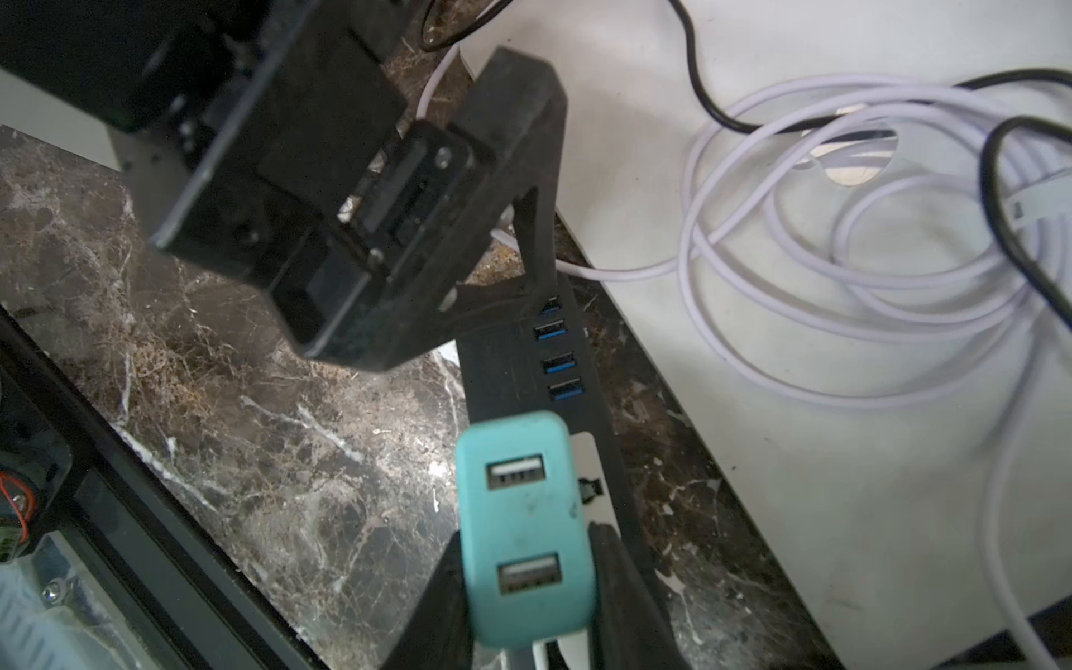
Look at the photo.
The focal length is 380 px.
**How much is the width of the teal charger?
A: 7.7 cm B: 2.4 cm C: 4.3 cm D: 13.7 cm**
B

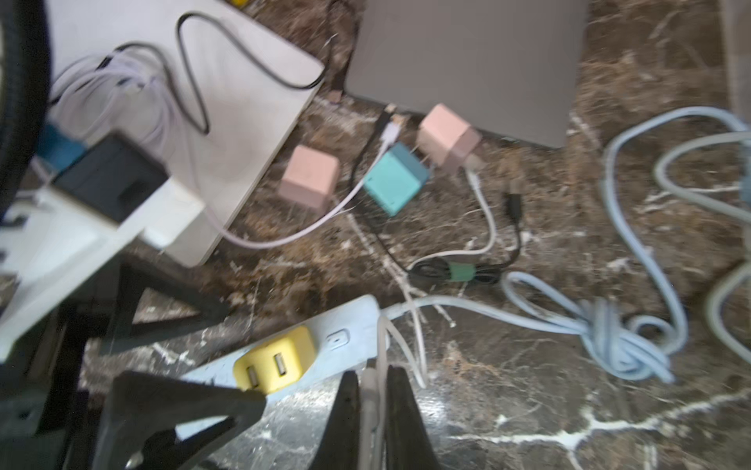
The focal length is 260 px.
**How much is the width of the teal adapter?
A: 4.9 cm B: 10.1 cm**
A

